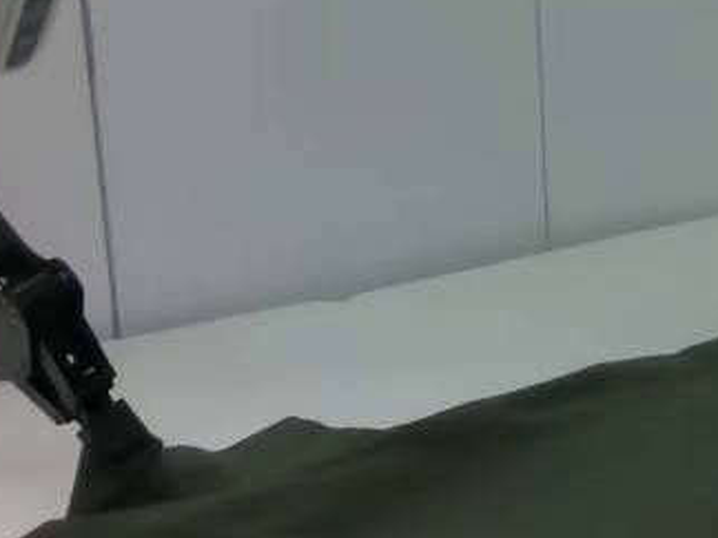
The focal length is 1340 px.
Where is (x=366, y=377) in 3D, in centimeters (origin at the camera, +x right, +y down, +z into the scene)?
(0.5, 6.3, 79.0)

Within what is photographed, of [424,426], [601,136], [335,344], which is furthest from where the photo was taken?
[601,136]

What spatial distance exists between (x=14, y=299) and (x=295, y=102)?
474mm

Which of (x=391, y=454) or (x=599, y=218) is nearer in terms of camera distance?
(x=391, y=454)

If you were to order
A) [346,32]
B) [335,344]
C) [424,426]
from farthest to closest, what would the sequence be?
[346,32]
[335,344]
[424,426]

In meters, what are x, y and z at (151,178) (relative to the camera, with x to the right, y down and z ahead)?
(-0.143, -0.064, 0.959)

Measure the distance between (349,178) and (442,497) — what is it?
0.50 m

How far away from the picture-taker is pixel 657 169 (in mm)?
1205

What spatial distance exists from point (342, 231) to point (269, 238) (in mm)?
62

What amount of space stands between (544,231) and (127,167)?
375mm

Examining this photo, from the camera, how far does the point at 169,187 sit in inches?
38.03

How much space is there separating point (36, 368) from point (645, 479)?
25.9 cm

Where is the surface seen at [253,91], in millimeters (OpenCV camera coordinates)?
(-77, -130, 990)

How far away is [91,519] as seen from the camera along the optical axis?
0.56m

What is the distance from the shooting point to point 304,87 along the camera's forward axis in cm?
101.1

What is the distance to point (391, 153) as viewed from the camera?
3.465 ft

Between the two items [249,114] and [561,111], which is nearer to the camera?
[249,114]

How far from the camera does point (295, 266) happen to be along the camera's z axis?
1024 millimetres

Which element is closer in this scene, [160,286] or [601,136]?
[160,286]

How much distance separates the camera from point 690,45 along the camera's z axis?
1.20 metres

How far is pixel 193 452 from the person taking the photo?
26.23 inches

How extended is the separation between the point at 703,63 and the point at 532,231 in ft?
0.80

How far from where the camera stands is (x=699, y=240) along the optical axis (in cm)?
112.9
